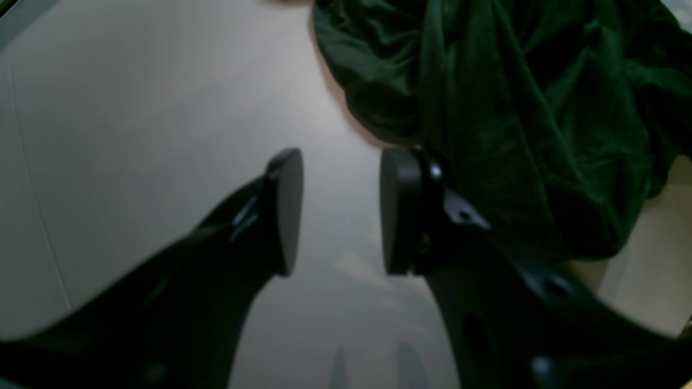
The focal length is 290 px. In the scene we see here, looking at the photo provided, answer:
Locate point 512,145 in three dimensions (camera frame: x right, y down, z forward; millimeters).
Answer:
(98, -32, 179)

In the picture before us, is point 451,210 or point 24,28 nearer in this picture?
point 451,210

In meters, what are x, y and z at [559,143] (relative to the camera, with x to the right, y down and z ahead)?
(0.128, -0.033, 0.179)

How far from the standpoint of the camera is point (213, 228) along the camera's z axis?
0.071 metres

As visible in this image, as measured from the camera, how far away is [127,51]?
0.271m

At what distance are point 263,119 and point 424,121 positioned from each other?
12.4cm

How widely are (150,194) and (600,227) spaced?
0.972ft

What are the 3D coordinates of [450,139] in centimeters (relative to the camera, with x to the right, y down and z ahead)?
(6.5, -3.9, 19.5)

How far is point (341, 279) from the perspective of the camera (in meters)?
0.183

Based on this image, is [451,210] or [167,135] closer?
[451,210]

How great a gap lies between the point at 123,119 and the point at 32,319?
156 millimetres

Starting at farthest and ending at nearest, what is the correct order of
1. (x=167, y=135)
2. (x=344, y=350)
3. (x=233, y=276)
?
(x=167, y=135) > (x=344, y=350) > (x=233, y=276)

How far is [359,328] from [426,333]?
0.127ft

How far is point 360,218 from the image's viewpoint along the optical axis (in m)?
0.197

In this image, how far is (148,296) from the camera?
5.2cm

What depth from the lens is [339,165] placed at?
213mm

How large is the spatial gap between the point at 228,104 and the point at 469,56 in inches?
7.24

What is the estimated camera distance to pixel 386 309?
175 mm

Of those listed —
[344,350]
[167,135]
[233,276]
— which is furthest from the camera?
[167,135]

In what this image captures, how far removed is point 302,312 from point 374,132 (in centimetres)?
13.4

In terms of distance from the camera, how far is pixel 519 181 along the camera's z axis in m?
0.176

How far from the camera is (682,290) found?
0.167 meters
